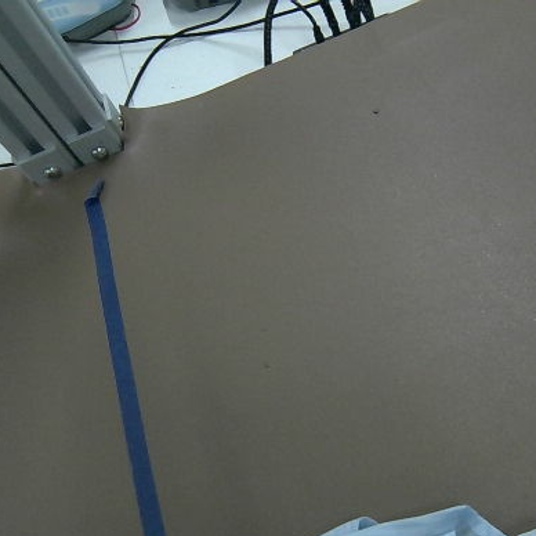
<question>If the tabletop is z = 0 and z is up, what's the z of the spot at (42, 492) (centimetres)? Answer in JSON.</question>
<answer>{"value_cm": 0.0}</answer>
